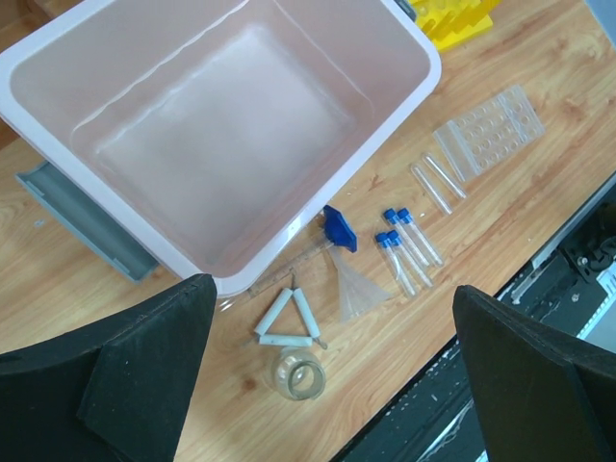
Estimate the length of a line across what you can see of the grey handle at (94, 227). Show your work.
True size ≈ 10.3 cm
Endpoints: (31, 170), (147, 275)
Size in the image = √((147 − 31)² + (275 − 170)²) = 156 px
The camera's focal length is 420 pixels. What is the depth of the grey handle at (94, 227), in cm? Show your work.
Depth = focal length × true size ÷ size in the image = 420 × 10.3 ÷ 156 = 27.7 cm
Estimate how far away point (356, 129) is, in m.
0.48
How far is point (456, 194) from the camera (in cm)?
52.7
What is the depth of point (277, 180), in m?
0.45
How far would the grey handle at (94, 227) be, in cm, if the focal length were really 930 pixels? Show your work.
Depth = focal length × true size ÷ size in the image = 930 × 10.3 ÷ 156 = 61.4 cm
